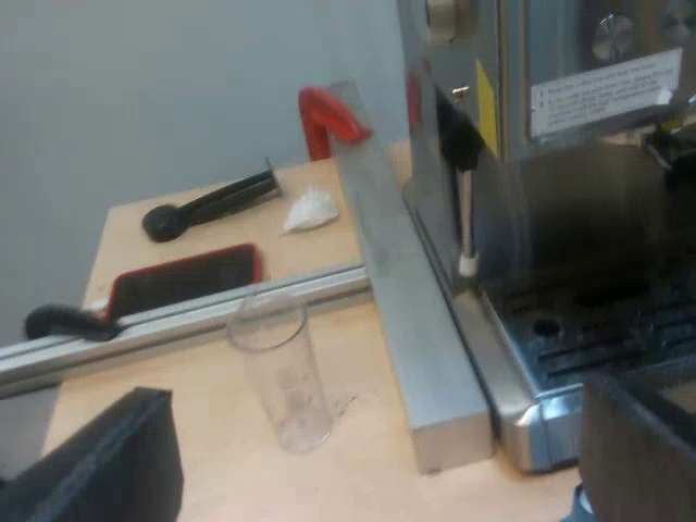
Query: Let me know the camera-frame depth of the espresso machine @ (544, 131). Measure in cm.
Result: 30.4
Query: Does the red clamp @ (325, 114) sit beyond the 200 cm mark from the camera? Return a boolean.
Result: False
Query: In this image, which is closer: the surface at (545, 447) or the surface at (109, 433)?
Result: surface at (109, 433)
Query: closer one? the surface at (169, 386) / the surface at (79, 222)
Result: surface at (169, 386)
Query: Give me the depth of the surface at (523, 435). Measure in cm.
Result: 41.2
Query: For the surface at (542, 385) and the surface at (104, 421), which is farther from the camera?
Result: surface at (542, 385)
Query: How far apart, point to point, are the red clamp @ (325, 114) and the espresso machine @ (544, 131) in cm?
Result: 48.5
